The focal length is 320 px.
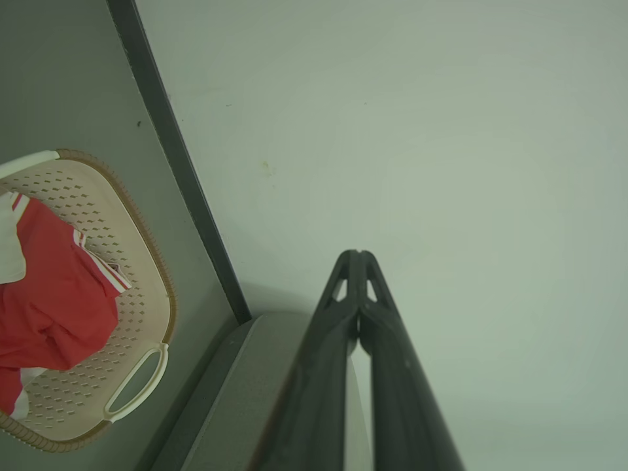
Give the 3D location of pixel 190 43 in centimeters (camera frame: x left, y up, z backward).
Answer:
(20.9, 32.9, -57.0)

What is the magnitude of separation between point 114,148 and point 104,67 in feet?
0.464

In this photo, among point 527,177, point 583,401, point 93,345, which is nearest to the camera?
point 93,345

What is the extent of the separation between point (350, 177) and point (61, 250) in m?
0.451

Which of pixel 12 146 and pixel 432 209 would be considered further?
pixel 432 209

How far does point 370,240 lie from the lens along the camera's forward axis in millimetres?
666

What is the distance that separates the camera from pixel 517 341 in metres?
0.677

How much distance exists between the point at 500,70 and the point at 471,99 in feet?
0.192

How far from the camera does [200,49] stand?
572 millimetres

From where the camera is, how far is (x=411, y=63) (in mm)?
508

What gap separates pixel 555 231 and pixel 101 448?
0.890 metres

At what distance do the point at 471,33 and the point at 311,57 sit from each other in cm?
25.7

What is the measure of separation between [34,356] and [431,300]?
0.671 meters

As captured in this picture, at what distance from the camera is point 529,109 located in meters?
0.485

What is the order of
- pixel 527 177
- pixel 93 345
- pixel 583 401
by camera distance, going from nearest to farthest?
pixel 93 345 < pixel 527 177 < pixel 583 401

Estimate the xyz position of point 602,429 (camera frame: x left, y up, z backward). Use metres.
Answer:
(-0.782, -0.529, -0.708)

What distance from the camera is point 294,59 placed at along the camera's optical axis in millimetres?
546

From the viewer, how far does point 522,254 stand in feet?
1.954

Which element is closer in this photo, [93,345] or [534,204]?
[93,345]

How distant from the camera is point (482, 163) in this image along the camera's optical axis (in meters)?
0.544

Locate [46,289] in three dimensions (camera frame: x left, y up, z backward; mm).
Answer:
(303, -62, -381)

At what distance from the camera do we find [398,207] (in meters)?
0.622

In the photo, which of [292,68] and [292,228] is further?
[292,228]
